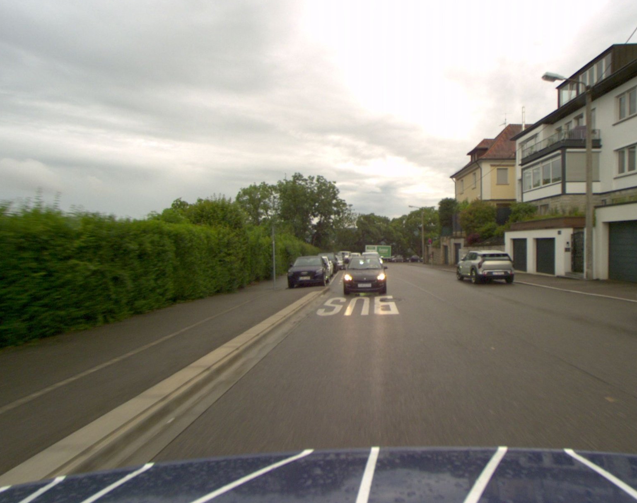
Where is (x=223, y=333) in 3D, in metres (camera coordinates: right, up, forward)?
(-1.80, -1.64, 7.88)

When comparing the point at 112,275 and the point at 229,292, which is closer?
the point at 112,275

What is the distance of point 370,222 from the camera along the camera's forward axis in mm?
78169

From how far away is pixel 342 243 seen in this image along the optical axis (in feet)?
238

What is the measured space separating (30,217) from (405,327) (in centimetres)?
731

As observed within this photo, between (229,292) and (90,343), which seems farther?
(229,292)

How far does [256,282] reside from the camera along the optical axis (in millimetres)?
22136

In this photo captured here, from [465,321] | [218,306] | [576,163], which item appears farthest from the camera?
[576,163]

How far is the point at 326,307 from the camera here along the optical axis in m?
12.0

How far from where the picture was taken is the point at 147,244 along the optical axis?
10052 mm

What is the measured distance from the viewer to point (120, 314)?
9354mm

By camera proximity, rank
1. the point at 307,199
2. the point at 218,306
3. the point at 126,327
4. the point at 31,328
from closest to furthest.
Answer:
the point at 31,328, the point at 126,327, the point at 218,306, the point at 307,199

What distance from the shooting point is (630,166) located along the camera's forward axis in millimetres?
19278

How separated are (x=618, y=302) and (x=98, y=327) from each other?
521 inches

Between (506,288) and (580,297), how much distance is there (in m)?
3.85

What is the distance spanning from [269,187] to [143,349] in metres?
67.0

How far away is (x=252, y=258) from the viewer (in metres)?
20.4

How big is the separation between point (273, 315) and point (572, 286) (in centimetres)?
1223

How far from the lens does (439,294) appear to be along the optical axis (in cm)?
1396

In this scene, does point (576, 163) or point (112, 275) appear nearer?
point (112, 275)

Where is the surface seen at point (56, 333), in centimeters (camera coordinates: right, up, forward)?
(-462, -149, 766)

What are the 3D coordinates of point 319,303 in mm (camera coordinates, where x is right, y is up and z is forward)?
(151, -1782, 13064)

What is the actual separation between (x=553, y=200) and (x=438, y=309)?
18.2m
